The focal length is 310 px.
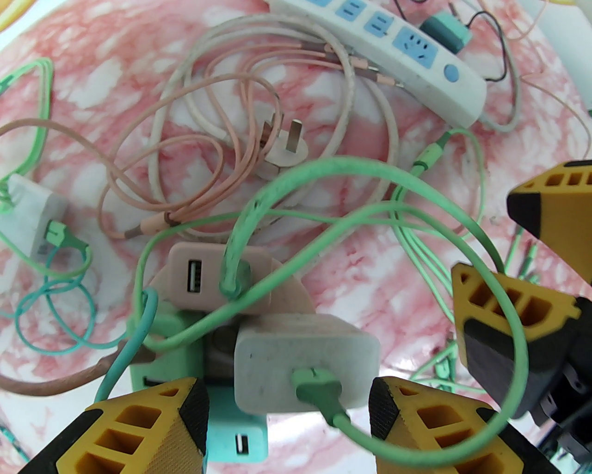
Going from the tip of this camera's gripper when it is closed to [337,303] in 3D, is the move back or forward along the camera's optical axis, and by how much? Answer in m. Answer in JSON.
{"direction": "forward", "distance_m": 0.101}

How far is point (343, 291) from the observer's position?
194 millimetres

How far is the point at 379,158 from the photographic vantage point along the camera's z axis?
204 millimetres

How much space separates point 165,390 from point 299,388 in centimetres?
4.1

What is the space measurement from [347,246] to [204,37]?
0.622 ft

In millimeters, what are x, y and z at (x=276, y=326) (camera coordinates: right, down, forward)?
(-4, 34, 118)

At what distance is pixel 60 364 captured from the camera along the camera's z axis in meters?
0.167

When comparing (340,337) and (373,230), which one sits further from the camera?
(373,230)

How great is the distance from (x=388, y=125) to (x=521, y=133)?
0.165 meters

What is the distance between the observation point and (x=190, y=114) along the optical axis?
0.192 meters

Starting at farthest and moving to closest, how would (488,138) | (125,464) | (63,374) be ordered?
(488,138), (63,374), (125,464)

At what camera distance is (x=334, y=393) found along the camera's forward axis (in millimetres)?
84

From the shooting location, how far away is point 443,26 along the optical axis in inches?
7.66

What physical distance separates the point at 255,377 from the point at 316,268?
101 mm

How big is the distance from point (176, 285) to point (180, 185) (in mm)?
95

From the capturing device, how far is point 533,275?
0.213 metres

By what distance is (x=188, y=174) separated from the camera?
189 millimetres

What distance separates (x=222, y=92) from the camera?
19.6 centimetres

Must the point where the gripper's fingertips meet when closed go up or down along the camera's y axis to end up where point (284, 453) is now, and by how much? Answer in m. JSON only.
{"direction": "down", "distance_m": 0.107}

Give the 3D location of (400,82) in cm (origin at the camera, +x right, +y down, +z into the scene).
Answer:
(8.6, -11.7, 20.2)

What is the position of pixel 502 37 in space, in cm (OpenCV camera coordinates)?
(26.3, -24.5, 23.9)

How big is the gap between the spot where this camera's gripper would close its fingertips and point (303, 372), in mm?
13

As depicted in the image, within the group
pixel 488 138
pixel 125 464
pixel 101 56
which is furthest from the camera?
pixel 488 138

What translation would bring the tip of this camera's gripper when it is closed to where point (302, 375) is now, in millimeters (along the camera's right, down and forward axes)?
(10, 0, 5)

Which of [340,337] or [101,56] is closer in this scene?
[340,337]

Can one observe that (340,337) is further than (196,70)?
No

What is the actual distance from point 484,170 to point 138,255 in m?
0.267
